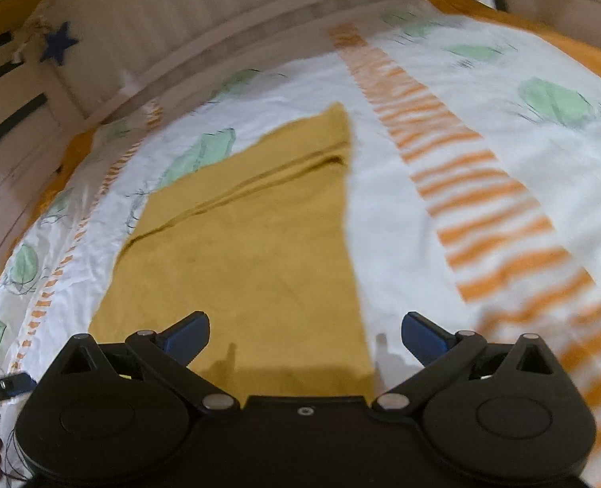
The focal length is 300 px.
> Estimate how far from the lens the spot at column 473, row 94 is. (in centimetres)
31.5 centimetres
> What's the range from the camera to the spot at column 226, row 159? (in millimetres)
463 millimetres
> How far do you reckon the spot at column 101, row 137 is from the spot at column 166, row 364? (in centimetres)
138.7 centimetres
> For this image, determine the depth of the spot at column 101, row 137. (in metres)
1.041 metres
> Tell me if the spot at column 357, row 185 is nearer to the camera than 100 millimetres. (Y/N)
N
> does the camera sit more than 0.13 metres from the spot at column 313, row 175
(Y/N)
Y
